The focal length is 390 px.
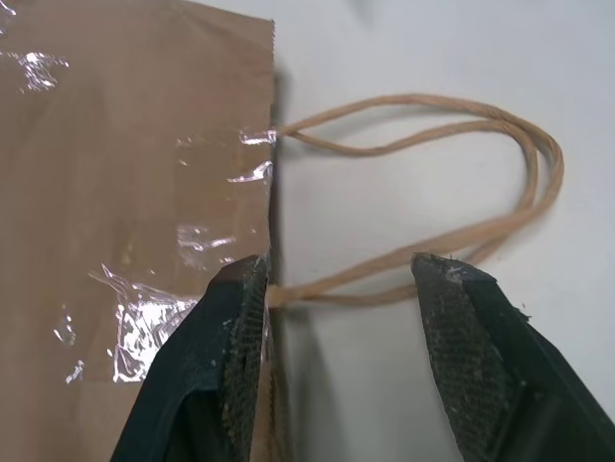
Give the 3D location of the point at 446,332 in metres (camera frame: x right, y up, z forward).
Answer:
(0.029, -0.021, 0.082)

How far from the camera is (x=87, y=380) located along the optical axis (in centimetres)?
10.2

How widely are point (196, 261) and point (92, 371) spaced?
3.9 cm

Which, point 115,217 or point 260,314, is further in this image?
point 115,217

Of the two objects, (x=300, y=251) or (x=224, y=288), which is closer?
(x=224, y=288)

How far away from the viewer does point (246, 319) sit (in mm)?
76

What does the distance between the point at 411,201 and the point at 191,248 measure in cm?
7.6

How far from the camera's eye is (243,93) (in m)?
0.151

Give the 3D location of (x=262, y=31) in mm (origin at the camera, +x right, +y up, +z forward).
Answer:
(-18, 83, 163)

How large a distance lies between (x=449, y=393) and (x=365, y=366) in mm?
32

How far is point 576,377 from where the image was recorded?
0.062 m

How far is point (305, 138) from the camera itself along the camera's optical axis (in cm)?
16.0

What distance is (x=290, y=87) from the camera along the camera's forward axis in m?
0.178

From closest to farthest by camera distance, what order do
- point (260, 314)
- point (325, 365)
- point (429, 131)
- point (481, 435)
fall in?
point (481, 435)
point (260, 314)
point (325, 365)
point (429, 131)

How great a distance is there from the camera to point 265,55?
16.0 centimetres

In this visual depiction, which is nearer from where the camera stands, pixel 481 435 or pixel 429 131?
pixel 481 435

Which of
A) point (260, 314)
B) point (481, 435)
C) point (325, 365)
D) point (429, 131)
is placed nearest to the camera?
point (481, 435)

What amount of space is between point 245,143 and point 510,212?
0.301ft

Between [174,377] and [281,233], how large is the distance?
0.084 meters

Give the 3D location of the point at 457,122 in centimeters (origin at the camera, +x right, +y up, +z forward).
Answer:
(5.6, 4.0, 14.6)

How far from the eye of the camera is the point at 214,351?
2.56 inches

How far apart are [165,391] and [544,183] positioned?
0.126m

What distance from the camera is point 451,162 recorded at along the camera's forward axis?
14.0cm
